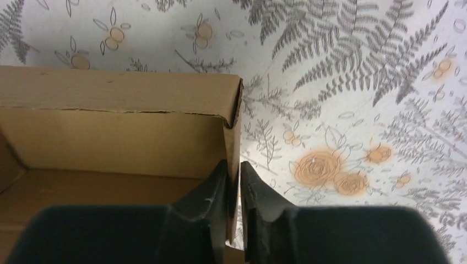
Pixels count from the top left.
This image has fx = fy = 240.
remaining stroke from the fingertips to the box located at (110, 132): 26mm
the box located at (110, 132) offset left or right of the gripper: Left by 87mm
